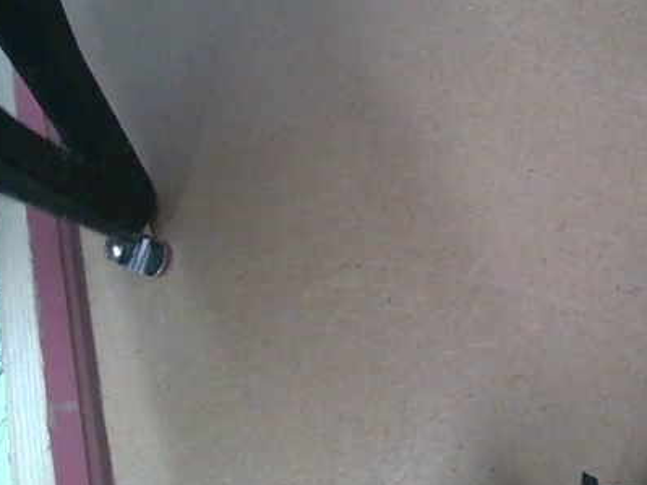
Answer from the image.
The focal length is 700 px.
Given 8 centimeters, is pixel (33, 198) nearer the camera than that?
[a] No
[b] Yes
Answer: a
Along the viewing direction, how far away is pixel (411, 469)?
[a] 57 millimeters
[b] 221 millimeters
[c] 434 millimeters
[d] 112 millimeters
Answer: d
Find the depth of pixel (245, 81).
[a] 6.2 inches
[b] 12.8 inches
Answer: a
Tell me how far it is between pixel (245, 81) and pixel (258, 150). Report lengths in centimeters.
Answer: 1.7 centimeters
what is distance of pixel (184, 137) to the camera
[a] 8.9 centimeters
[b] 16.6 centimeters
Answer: b
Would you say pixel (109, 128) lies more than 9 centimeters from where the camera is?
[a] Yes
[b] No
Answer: a
